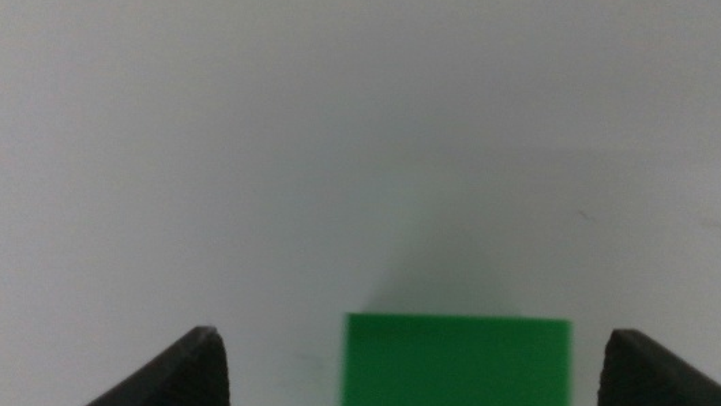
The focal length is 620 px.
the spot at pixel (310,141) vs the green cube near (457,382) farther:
spot at pixel (310,141)
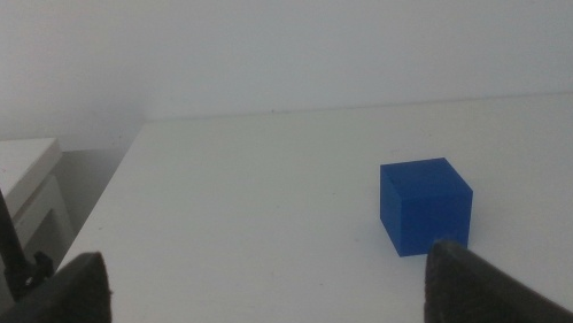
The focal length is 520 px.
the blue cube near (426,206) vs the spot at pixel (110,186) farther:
spot at pixel (110,186)
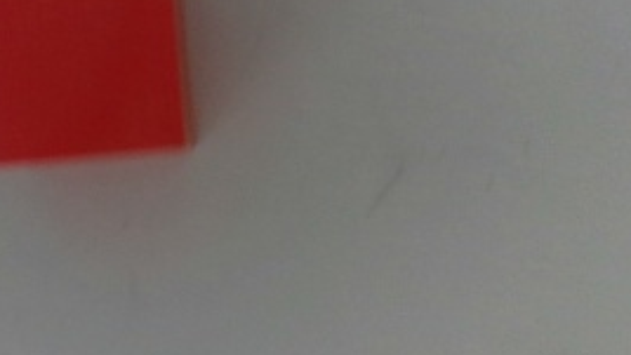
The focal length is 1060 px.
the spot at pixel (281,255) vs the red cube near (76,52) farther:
spot at pixel (281,255)
